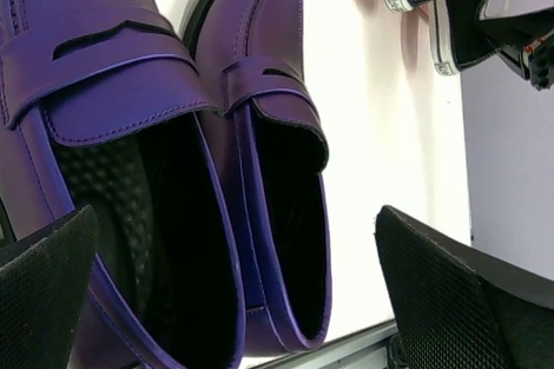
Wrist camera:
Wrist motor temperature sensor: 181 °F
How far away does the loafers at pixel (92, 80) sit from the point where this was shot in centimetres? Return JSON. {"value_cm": 18.6}
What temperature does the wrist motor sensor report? 181 °F
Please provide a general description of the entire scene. A pair of shiny purple loafers with dark interiors lies side by side on a white surface. Two dark, textured gripper fingers enter from the left and right edges, and part of some black and white footwear is visible at the upper right.
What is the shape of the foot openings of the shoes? Elongated and roughly oval
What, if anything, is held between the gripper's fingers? The gripper does not appear to be holding anything.
